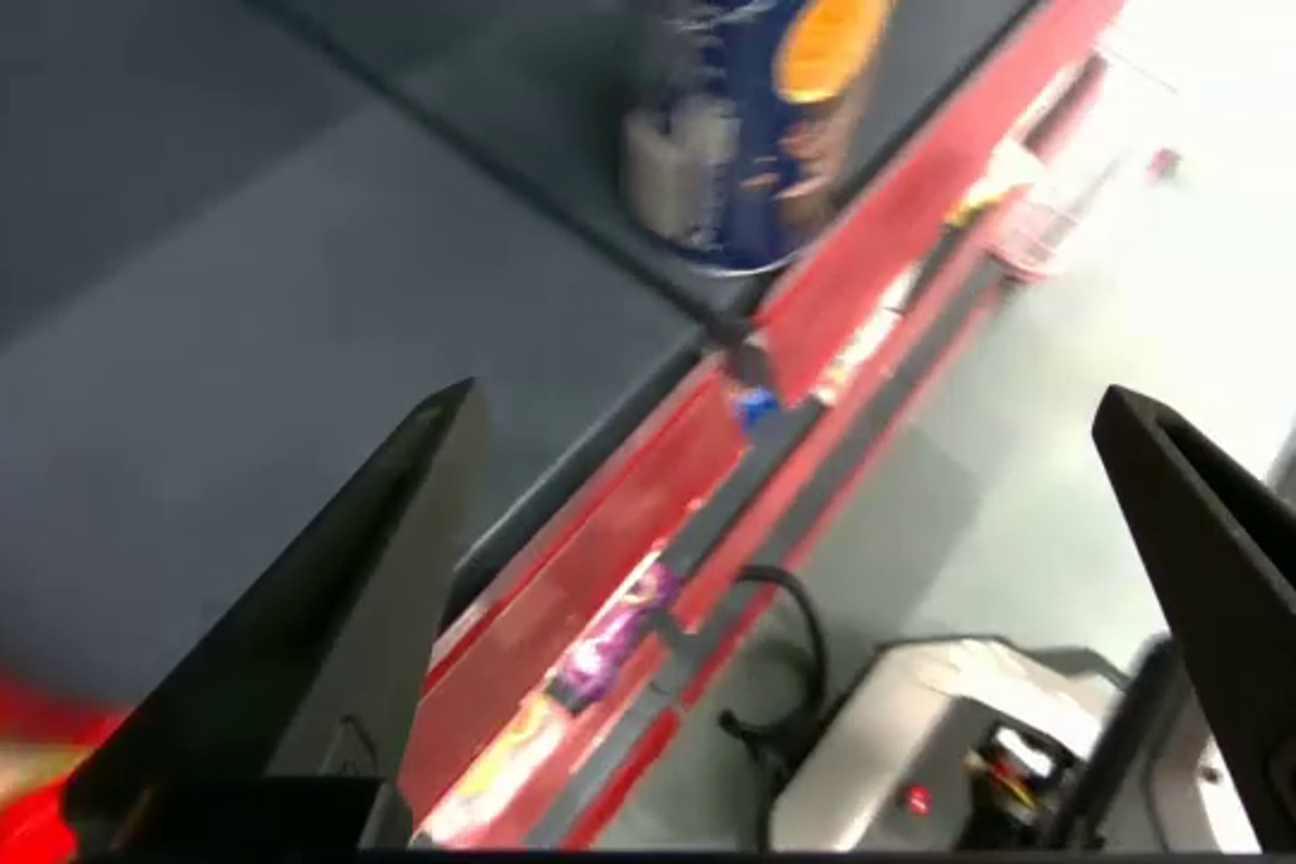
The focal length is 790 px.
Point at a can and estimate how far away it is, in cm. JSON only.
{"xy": [757, 63], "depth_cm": 17.7}
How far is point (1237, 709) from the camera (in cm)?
9.2
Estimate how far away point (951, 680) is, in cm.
92.2
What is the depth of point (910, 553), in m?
1.221
